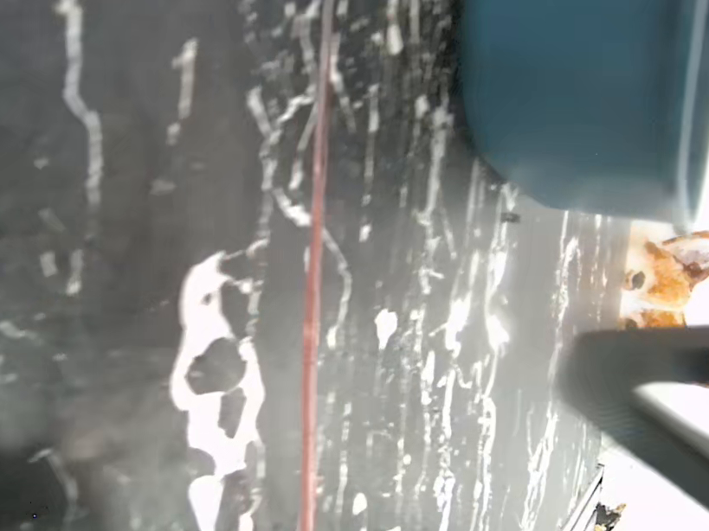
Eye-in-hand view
Checking: how far is the surface at (x=223, y=265) from my camera right now?
around 0.111m
At what distance from the camera does the surface at (x=72, y=92) appear?
around 0.082m
Which is the more distant of the surface at (x=377, y=28) and the surface at (x=139, y=79)?
the surface at (x=377, y=28)
Looking at this photo, what's the depth of the surface at (x=449, y=130)?
around 0.198m
Between the surface at (x=140, y=415) and the surface at (x=460, y=139), what's closest to the camera?
the surface at (x=140, y=415)
